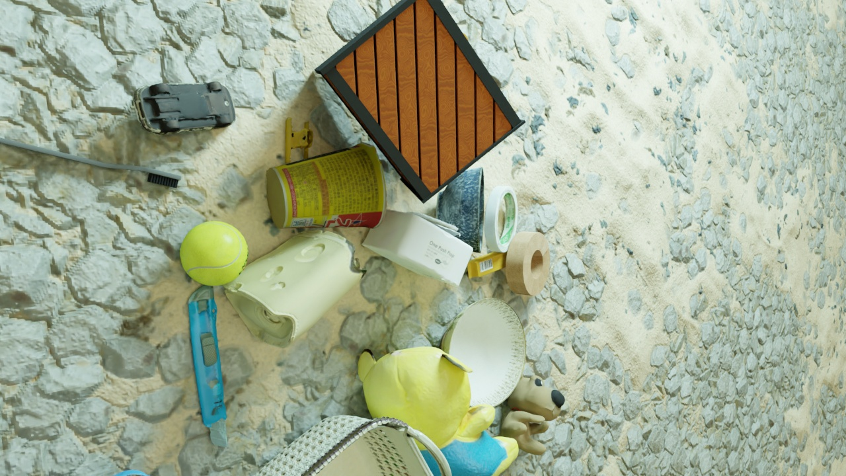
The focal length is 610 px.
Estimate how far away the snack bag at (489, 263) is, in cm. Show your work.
Endpoints: (467, 271), (505, 258)
Physical size ≈ 5.9 cm
Size in the image = √((505 − 467)² + (271 − 258)²) = 40 px
Distance from the camera = focal length × physical size / size in the image = 610 × 5.9 / 40 = 90.0 cm
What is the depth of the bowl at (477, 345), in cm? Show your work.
Endpoints: (484, 298), (484, 404)
Physical size ≈ 14.4 cm
Size in the image = 404 − 298 = 106 px
Distance from the camera = focal length × physical size / size in the image = 610 × 14.4 / 106 = 82.9 cm
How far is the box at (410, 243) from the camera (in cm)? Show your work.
Endpoints: (369, 229), (466, 270)
Physical size ≈ 12.9 cm
Size in the image = √((466 − 369)² + (270 − 229)²) = 105 px
Distance from the camera = focal length × physical size / size in the image = 610 × 12.9 / 105 = 74.9 cm
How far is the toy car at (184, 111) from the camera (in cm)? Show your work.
Endpoints: (136, 112), (233, 101)
Physical size ≈ 9.8 cm
Size in the image = √((233 − 136)² + (112 − 101)²) = 98 px
Distance from the camera = focal length × physical size / size in the image = 610 × 9.8 / 98 = 61.0 cm
